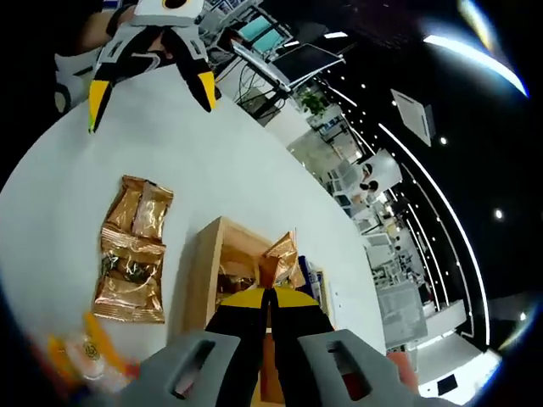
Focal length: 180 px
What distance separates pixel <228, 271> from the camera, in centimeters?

~17.3 centimeters.

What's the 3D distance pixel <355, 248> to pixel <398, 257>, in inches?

~182.8 inches.

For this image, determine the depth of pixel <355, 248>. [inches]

~29.0 inches.

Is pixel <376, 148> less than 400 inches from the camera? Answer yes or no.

Yes.

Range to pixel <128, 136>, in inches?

~6.3 inches.

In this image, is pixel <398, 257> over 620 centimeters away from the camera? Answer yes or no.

No.

